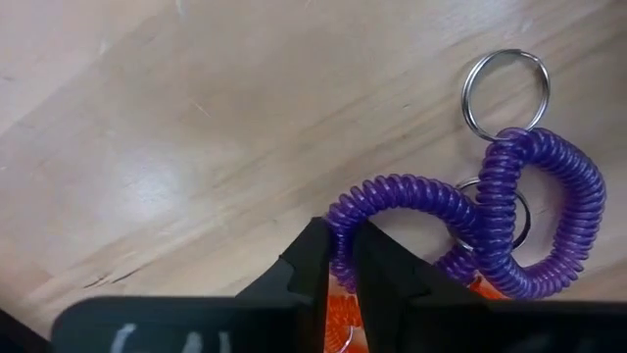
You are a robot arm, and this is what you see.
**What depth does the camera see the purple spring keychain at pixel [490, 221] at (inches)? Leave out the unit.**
3.5

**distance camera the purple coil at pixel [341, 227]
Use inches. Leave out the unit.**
3.7

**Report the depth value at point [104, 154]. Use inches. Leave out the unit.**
3.4

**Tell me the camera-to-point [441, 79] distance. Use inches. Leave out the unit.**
3.0

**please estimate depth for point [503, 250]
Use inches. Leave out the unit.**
3.6

